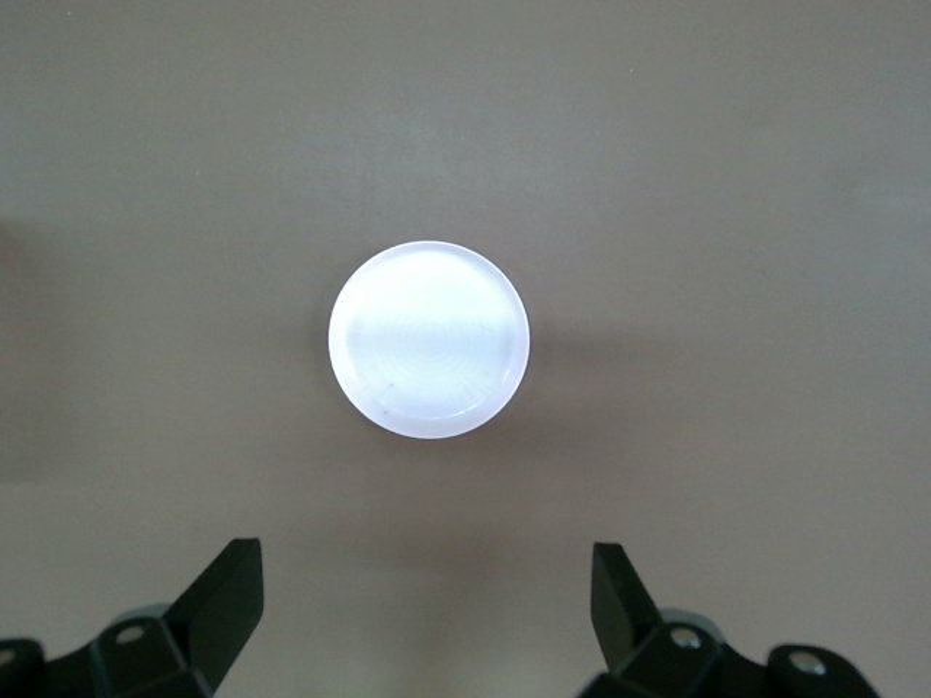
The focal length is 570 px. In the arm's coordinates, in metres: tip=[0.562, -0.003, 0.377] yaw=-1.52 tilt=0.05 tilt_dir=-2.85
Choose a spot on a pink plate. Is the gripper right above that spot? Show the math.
Pink plate: at (428, 338)
Where the gripper would land: (449, 350)
Offset right in the picture ≈ -0.018 m
Offset up in the picture ≈ 0.012 m
Picture right, in the arm's axes = (cos(yaw), sin(yaw)) = (cos(-1.52), sin(-1.52)) = (0.051, -0.999)
Picture up, in the arm's axes = (-sin(yaw), cos(yaw)) = (0.999, 0.051)
Move = offset right × picture right + offset up × picture up = -0.018 × (0.051, -0.999) + 0.012 × (0.999, 0.051) = (0.011, 0.019) m
Target = tip + move = (0.562, -0.003) + (0.011, 0.019) = (0.573, 0.016) m
Length of the move = √(0.011² + 0.019²) = 0.022 m
Lined up (within 0.02 m)? 0.022 ≥ 0.02, so no
